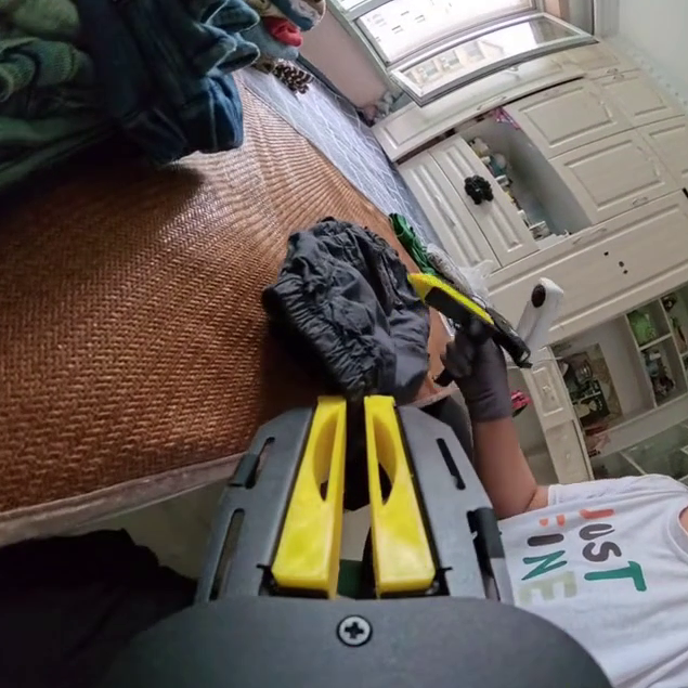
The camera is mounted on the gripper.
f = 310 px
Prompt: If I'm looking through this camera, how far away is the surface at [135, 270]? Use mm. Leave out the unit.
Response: 170

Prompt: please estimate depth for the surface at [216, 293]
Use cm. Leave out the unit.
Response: 22.8

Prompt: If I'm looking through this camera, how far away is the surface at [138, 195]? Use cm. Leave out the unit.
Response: 19.0

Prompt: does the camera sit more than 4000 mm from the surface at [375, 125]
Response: no

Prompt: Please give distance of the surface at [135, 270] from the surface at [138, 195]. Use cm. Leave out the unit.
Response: 7.2

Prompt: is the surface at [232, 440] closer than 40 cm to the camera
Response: yes

